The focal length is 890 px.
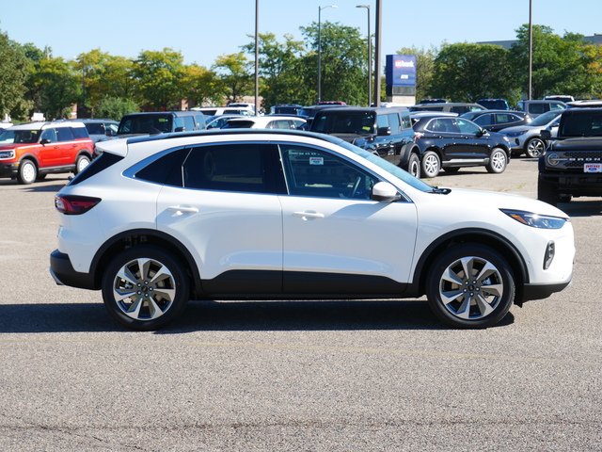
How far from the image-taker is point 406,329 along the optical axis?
7207mm

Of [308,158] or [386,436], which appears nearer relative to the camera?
[386,436]

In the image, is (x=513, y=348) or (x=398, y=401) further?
(x=513, y=348)

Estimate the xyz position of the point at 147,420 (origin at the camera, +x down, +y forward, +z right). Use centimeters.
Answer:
(108, 496, -85)

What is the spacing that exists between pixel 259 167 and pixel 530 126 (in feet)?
85.7

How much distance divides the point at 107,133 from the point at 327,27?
51.1 m

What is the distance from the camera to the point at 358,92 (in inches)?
2980

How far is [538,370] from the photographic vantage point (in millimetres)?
5930

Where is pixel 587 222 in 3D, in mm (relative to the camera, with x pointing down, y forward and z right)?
(-54, 14617, 4680)

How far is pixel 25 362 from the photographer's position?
6.25m

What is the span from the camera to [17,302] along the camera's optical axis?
8.39 m

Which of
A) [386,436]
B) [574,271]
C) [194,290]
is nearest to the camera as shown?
[386,436]

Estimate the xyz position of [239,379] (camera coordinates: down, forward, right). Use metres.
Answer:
(0.99, 5.78, -0.40)

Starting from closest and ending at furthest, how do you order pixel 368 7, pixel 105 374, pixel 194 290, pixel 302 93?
pixel 105 374, pixel 194 290, pixel 368 7, pixel 302 93

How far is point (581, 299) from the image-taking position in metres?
8.40

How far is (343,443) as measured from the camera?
4.57 metres

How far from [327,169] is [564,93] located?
2950 inches

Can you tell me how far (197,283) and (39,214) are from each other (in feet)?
34.6

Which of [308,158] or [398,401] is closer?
[398,401]

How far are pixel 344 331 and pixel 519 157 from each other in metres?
28.2

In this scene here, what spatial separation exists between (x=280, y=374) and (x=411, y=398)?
3.23ft

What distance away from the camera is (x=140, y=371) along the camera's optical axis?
19.7 ft

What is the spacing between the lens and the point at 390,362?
20.3ft
